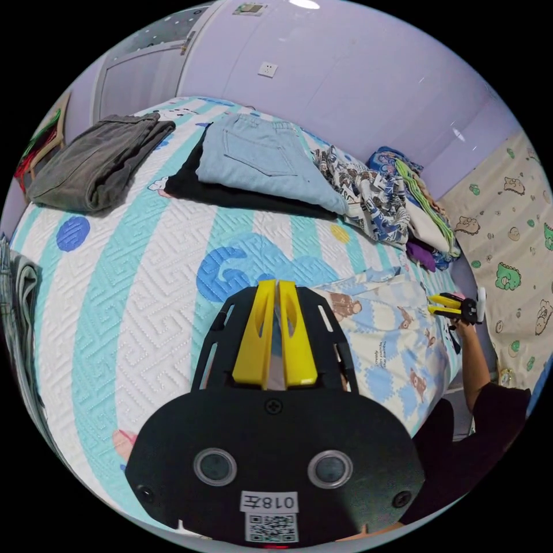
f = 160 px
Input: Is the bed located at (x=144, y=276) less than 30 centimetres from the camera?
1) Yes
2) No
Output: 1
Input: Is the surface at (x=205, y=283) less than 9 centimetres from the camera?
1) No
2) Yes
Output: 1
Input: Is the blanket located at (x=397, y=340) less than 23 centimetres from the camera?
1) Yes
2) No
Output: 2
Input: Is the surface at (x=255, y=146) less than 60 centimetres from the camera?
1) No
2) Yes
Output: 2
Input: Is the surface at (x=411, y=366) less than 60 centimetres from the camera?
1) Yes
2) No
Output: 1
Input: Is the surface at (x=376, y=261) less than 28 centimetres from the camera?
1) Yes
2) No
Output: 2
